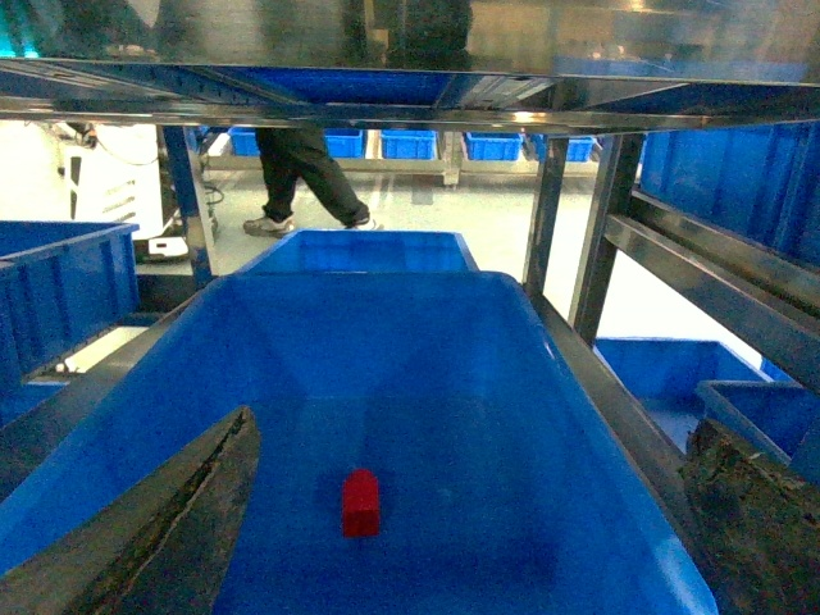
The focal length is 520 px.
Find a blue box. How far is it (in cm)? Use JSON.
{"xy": [305, 250], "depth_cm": 102.9}
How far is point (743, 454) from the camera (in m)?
0.09
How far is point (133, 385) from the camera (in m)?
0.37
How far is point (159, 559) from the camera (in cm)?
6.7
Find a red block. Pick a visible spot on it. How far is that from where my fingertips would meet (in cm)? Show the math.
Where the fingertips would meet: at (463, 435), depth: about 10.1 cm
Red block: at (360, 492), depth: about 45.4 cm
Forward = object depth - fingertip depth = 45.4 - 10.1 = 35.3 cm
Right of the fingertips: about -5.9 cm
Down from the fingertips: about 13.0 cm
Total distance = sqrt(forward^2 + right^2 + down^2) = sqrt(35.3^2 + (-5.9)^2 + 13.0^2) = 38.1 cm
